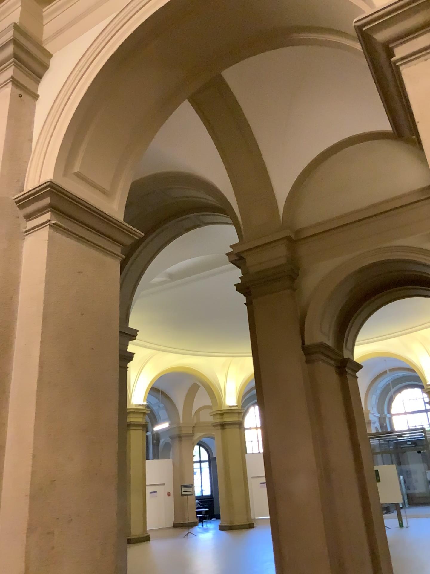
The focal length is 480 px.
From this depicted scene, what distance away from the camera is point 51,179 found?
8.40 ft

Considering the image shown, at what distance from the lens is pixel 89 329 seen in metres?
2.52

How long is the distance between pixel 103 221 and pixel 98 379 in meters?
0.91

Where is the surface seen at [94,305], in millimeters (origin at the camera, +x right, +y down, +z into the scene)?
(-653, 130, 2598)

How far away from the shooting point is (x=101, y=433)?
2.38 metres

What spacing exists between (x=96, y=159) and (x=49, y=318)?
3.39 feet

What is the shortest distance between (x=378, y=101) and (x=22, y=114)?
6.47 feet

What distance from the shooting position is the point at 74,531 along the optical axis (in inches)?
82.6

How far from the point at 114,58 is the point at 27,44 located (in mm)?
682

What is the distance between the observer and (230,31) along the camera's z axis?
2668mm

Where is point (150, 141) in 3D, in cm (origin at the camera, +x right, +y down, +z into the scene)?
(-41, -90, 310)

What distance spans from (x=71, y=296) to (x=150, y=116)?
4.13ft

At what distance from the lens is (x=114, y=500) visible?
91.3 inches

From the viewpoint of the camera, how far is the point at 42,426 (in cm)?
210

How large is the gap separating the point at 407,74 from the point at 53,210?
1759 millimetres

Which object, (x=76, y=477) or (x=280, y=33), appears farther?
(x=280, y=33)

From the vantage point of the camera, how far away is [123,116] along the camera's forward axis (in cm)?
287

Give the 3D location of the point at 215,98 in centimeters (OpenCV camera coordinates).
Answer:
(1, -113, 296)

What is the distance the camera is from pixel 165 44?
2.69 metres
